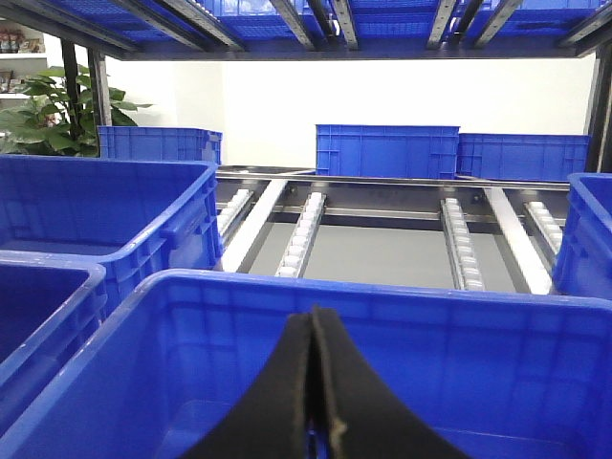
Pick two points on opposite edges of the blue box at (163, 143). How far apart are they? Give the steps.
Real size ≈ 43.4 cm
Edge pixels: (100, 141), (220, 146)
Size in pixels = √((220 - 100)² + (146 - 141)²) = 120 px
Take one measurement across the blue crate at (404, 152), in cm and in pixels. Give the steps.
Real size ≈ 38.5 cm
Edge pixels: (316, 151), (455, 152)
Size in pixels = √((455 - 316)² + (152 - 151)²) = 139 px
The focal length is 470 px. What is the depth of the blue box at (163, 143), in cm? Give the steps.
Depth = focal length × real size / size in pixels = 470 × 43.4 / 120 = 170.0 cm
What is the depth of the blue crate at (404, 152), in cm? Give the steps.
Depth = focal length × real size / size in pixels = 470 × 38.5 / 139 = 130.2 cm
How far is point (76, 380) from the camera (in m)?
0.329
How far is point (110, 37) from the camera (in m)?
1.674
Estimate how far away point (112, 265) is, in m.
0.468
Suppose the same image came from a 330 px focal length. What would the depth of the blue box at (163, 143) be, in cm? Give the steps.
Depth = focal length × real size / size in pixels = 330 × 43.4 / 120 = 119.3 cm
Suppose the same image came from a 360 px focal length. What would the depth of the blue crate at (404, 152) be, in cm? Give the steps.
Depth = focal length × real size / size in pixels = 360 × 38.5 / 139 = 99.7 cm
